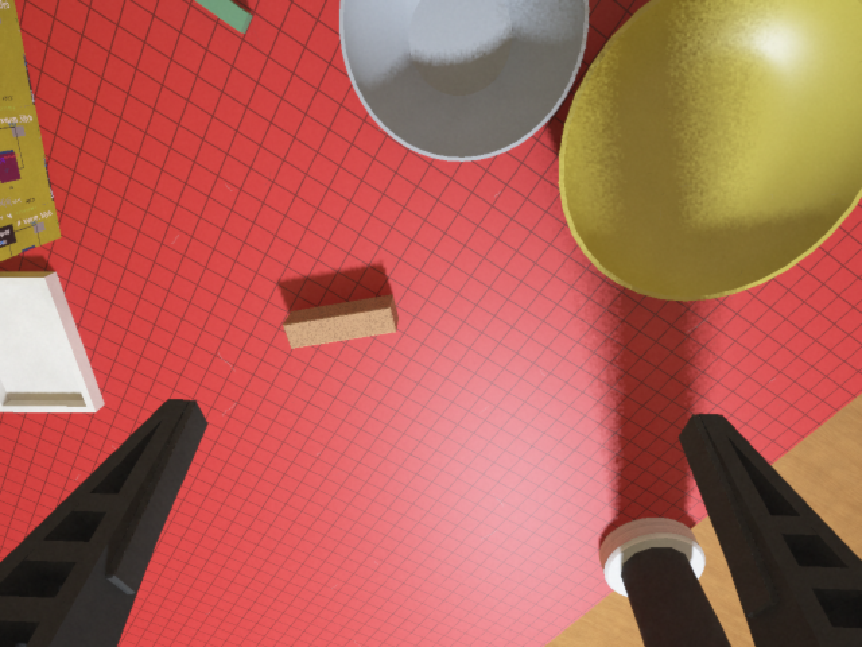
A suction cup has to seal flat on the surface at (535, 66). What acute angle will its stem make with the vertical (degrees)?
50 degrees.
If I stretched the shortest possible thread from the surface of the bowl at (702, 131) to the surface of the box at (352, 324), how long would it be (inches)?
5 inches.
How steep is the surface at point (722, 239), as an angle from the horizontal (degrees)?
33 degrees.
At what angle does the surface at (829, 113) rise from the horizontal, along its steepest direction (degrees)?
40 degrees.
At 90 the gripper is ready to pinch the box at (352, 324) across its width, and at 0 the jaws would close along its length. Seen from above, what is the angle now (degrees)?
11 degrees.
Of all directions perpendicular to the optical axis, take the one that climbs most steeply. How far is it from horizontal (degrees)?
26 degrees.
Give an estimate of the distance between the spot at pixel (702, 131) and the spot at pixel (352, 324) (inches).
10 inches.
